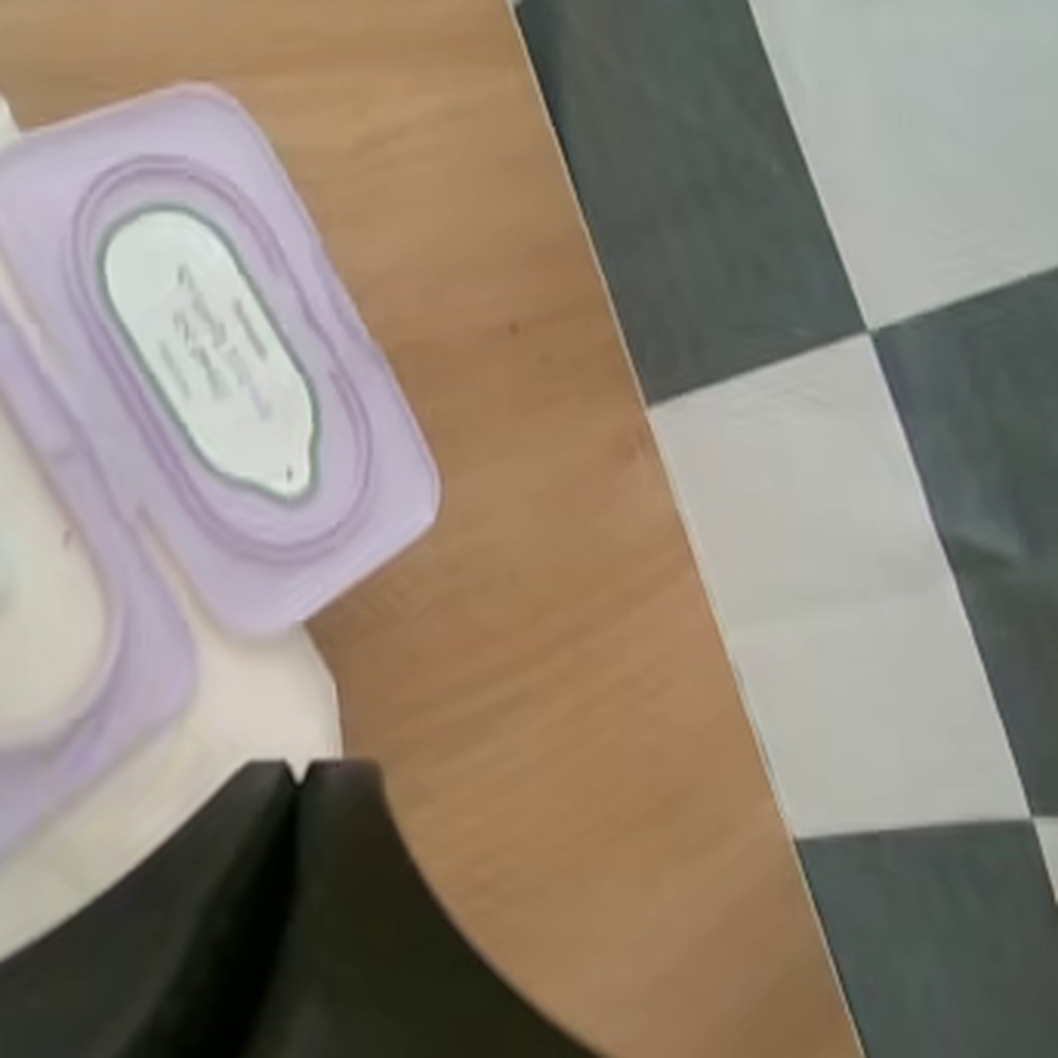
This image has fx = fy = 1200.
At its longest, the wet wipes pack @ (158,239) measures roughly 11.0 centimeters.
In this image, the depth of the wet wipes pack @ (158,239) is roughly 24.7 centimeters.
